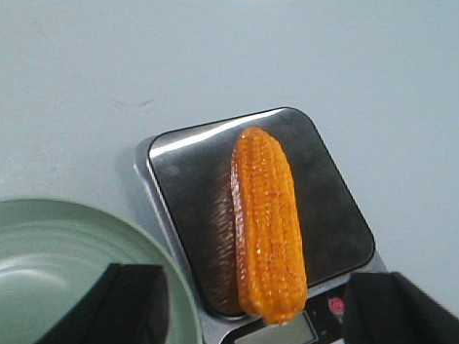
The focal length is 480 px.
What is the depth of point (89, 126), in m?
0.37
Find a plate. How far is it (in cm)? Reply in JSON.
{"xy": [27, 256], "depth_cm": 30.7}
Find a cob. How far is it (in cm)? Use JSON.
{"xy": [268, 237], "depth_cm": 28.8}
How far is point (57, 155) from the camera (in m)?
0.35
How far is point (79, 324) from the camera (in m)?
0.09
